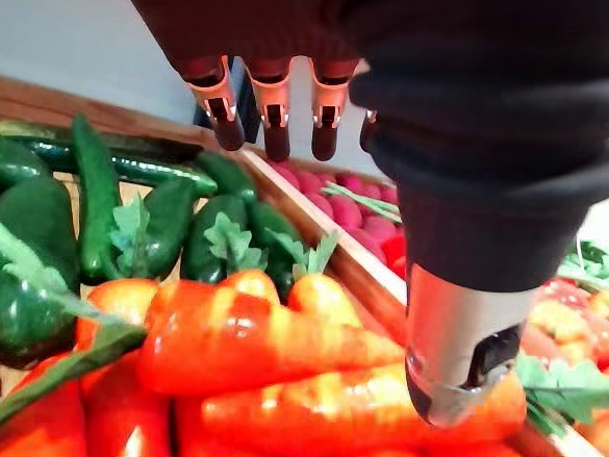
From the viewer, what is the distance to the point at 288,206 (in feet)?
1.130

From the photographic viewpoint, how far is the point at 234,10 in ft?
0.247

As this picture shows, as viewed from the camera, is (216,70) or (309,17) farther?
(216,70)

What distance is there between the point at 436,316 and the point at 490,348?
0.046ft

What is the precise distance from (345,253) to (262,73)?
15.9 centimetres

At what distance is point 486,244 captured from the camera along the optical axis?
0.060m

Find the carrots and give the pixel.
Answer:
[271,352]

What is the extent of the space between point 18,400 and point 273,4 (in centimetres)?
13.0

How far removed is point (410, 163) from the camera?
0.060 meters

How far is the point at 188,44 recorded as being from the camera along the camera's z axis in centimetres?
9.4

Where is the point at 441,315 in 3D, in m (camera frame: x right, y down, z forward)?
(0.032, 0.020, 0.072)

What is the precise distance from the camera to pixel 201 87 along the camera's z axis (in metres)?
0.137

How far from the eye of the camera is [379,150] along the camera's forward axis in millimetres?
67

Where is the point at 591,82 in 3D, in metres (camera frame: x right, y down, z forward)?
(0.040, -0.020, 0.043)

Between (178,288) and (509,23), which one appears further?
(178,288)

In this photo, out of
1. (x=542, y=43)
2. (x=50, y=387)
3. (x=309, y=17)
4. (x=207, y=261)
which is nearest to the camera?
(x=542, y=43)

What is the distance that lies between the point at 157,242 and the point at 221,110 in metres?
0.124

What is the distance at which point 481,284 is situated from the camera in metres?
0.064
